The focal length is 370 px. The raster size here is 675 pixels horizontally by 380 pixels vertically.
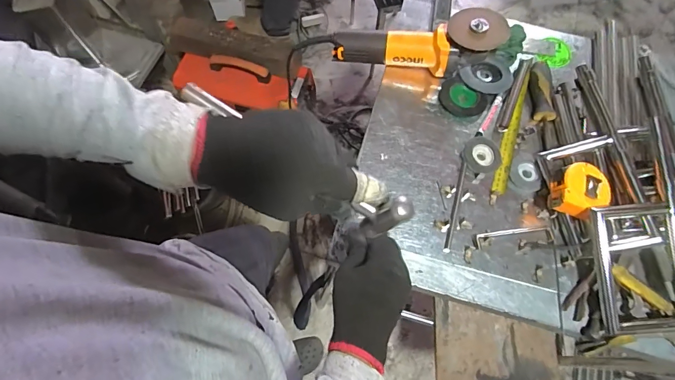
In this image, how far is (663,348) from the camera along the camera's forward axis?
20.68 inches

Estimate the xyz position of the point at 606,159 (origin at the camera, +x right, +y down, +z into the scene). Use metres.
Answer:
(0.426, -0.048, 0.594)

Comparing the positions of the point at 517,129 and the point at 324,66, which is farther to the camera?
the point at 324,66

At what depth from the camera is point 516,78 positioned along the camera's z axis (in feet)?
2.23

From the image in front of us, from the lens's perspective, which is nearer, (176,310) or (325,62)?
(176,310)

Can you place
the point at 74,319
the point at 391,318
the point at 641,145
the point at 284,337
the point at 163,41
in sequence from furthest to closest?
1. the point at 163,41
2. the point at 641,145
3. the point at 284,337
4. the point at 391,318
5. the point at 74,319

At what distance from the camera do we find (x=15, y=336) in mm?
194

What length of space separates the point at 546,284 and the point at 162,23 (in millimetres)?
2032

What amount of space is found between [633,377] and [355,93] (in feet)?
5.07

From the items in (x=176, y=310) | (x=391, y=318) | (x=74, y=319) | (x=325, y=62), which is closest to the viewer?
(x=74, y=319)

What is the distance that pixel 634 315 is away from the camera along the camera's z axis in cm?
53.7

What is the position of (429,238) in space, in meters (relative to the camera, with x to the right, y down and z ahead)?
(0.142, 0.074, 0.575)

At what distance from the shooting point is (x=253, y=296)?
510 millimetres

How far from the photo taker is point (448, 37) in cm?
62.4

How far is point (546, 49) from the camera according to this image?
719 mm

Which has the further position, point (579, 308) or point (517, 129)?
point (517, 129)

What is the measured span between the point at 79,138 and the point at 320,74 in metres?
1.63

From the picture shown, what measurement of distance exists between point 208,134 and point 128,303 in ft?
0.47

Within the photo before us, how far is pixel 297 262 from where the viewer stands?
1.47 meters

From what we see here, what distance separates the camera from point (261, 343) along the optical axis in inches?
14.83

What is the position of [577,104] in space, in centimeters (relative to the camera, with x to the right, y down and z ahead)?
(42.6, -15.2, 66.7)

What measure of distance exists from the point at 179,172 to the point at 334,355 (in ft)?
0.80

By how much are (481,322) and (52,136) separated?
92.5 centimetres
